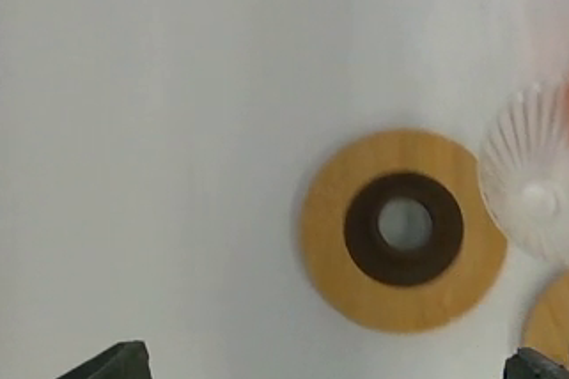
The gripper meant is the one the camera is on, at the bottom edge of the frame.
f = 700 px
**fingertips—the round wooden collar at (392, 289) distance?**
approximately 25.1 centimeters

